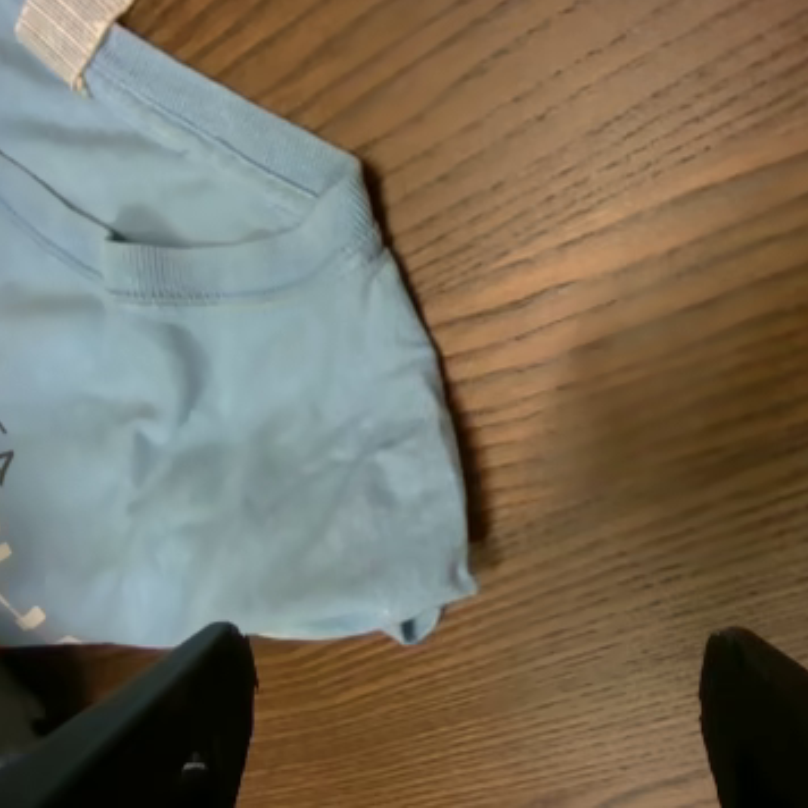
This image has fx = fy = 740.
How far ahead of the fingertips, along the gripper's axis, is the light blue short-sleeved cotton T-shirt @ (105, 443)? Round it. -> Looks like 15cm.
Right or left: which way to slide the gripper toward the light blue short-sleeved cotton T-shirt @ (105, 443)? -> Looks like left.
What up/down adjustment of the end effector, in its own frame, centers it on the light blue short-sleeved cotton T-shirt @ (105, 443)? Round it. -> Go 5cm down.
